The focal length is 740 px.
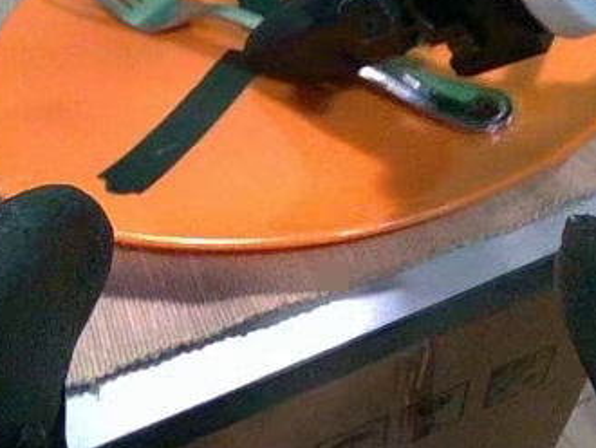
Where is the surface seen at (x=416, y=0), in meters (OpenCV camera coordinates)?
(0.031, -0.059, 0.193)

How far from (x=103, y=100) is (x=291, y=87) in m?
0.07

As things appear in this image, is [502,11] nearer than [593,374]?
No

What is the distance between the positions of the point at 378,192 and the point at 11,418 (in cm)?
15.9

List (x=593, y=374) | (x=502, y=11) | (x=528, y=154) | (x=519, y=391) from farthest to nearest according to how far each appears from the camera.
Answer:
(x=519, y=391) > (x=528, y=154) > (x=502, y=11) > (x=593, y=374)

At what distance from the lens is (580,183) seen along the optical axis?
0.23 meters

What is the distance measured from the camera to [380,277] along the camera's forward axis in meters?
0.21

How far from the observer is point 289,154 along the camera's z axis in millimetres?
235

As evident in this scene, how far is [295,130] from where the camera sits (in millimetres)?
242

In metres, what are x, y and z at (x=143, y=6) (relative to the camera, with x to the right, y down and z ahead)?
(-0.063, -0.088, 0.291)

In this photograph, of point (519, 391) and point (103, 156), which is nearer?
point (103, 156)

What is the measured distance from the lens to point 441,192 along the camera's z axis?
21.8 centimetres

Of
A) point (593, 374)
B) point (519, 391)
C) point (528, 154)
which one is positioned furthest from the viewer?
point (519, 391)

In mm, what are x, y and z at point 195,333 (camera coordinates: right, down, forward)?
(-28, 30, 205)

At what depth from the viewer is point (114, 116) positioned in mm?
252

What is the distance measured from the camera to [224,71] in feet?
0.87

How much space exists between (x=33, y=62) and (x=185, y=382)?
5.69 inches

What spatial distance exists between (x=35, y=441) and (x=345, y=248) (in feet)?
0.46

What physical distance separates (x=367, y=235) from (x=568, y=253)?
113 mm

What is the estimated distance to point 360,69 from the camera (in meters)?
0.23

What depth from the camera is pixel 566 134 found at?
22.6cm

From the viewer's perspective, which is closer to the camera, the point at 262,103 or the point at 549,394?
the point at 262,103

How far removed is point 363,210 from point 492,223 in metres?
0.04
